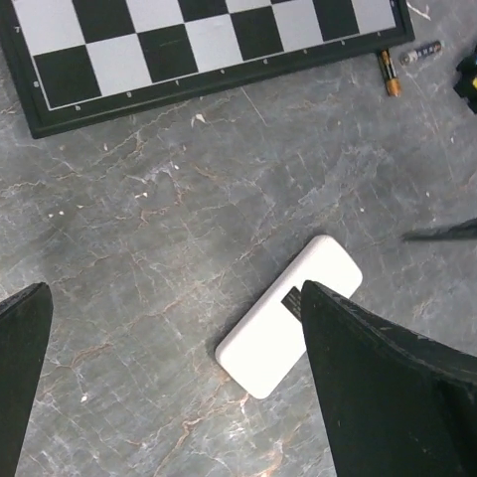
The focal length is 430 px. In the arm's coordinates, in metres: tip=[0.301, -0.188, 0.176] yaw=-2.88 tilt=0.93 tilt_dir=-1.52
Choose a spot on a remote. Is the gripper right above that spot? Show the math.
Remote: pixel (259, 350)
Spot straight below the gripper: (116, 271)
Error right in the image ≈ 0.106 m
Error up in the image ≈ -0.061 m
Image right, in the arm's axes = (cos(yaw), sin(yaw)) = (cos(-2.88), sin(-2.88)) = (-0.966, -0.259)
Image up, in the arm's axes = (-sin(yaw), cos(yaw)) = (0.259, -0.966)
Move = error right × image right + error up × image up = 0.106 × (-0.966, -0.259) + (-0.061) × (0.259, -0.966) = (-0.118, 0.031) m
New position = tip + move = (0.301, -0.188) + (-0.118, 0.031) = (0.183, -0.157) m
Length of the move = √((-0.118)² + 0.031²) = 0.122 m
Lined up (within 0.02 m)? 0.122 ≥ 0.02, so no
